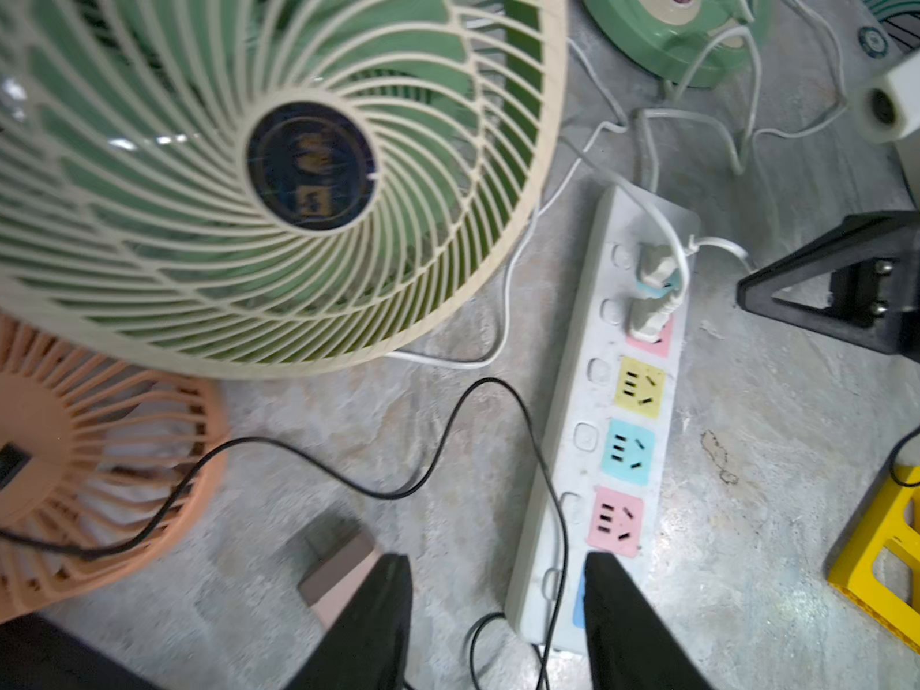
**Question:** If the small orange fan at [78, 431] were perfectly sharp in this shot, would any blur on the power strip at [605, 438] come from it being in front of the focus or behind the focus?
**Answer:** Behind the focus.

**Question:** In a horizontally flipped copy of this photo, which side would the power strip at [605, 438] be on compared with the small orange fan at [78, 431], left or right?
**Answer:** Left.

**Question:** With a barrier placed midway between the power strip at [605, 438] and the small orange fan at [78, 431], which side of it in the image, left or right, would the arm reach to grab the power strip at [605, 438]?
**Answer:** Right.

